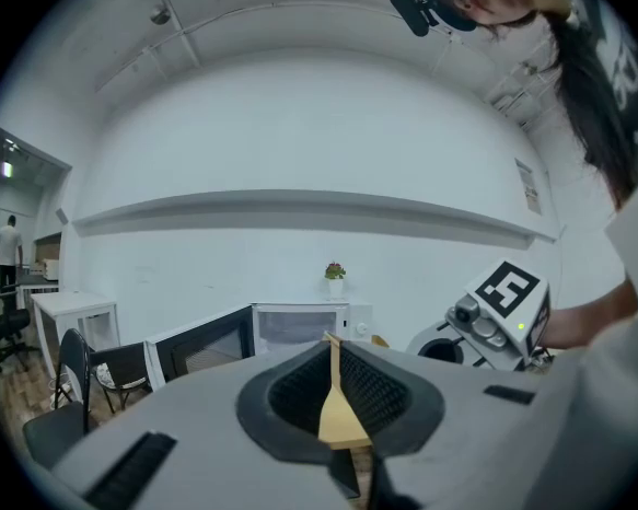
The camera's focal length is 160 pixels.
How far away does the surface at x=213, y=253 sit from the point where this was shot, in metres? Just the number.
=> 0.906
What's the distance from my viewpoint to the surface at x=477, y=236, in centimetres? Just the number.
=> 90.8
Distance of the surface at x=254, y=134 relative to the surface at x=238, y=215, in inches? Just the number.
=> 19.2
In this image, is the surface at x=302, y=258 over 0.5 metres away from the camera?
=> Yes
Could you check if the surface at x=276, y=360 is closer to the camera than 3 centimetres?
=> No
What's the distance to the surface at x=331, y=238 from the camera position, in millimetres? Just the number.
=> 906
